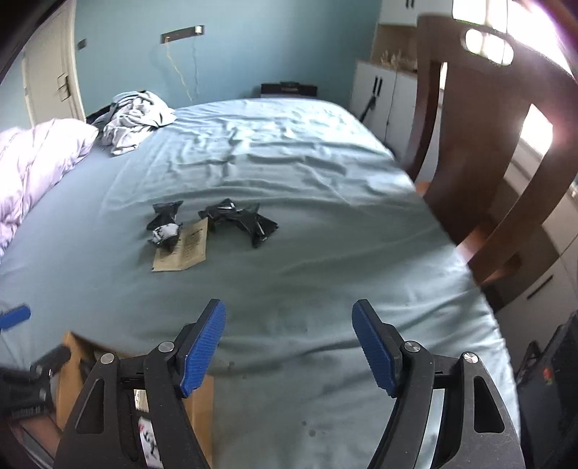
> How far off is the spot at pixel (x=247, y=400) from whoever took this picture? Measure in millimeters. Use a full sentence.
The spot at pixel (x=247, y=400) is at a depth of 195 mm.
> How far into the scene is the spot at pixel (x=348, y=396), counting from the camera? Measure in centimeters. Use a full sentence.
Along the camera's viewing axis, the spot at pixel (x=348, y=396) is 19.8 cm out.
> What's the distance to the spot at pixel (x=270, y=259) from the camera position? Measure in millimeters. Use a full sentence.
In this image, the depth of the spot at pixel (x=270, y=259) is roughly 307 mm.
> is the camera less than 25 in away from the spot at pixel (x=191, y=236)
Yes
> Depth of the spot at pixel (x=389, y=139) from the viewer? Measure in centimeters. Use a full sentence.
The estimated depth of the spot at pixel (x=389, y=139) from the camera is 118.8 cm.
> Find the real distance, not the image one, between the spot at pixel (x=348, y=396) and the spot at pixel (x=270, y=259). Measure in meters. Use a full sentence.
The distance of the spot at pixel (x=348, y=396) from the spot at pixel (x=270, y=259) is about 0.204 m.
